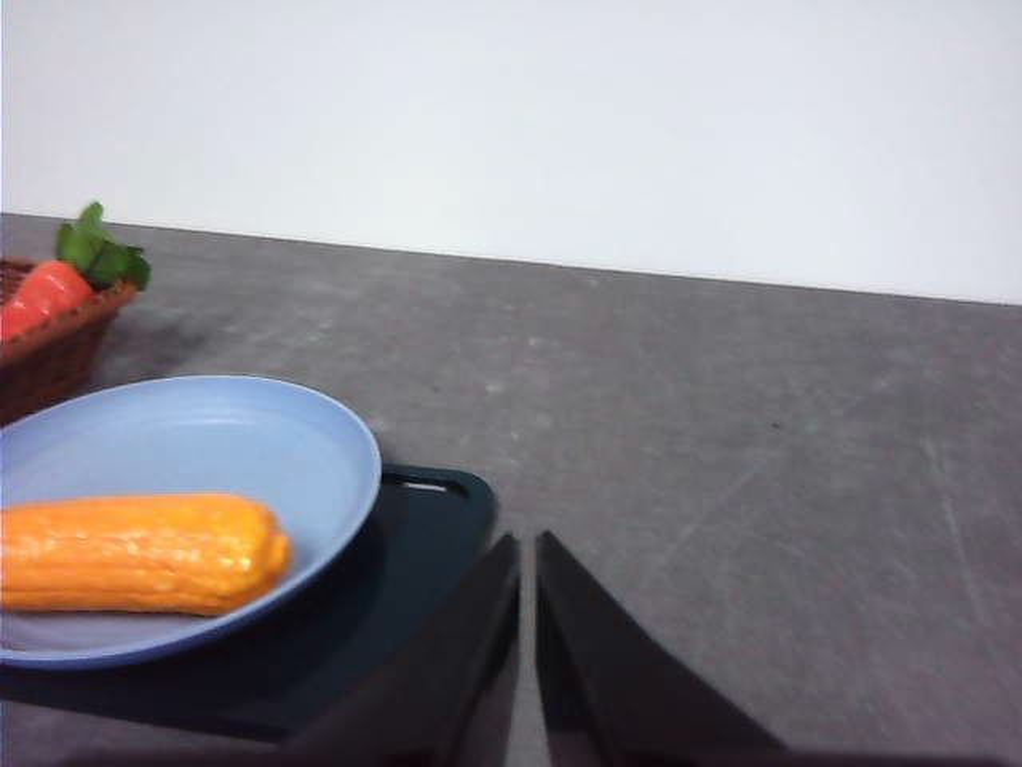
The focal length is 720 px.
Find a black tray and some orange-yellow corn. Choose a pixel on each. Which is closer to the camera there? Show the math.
Black tray: pixel (406, 552), depth ≈ 33.6 cm
Orange-yellow corn: pixel (142, 555), depth ≈ 27.3 cm
Depths: 27.3 < 33.6
Answer: orange-yellow corn
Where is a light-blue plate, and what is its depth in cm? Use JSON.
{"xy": [206, 440], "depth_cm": 39.4}
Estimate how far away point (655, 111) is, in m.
0.636
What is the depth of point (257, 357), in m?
0.509
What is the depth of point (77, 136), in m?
0.716
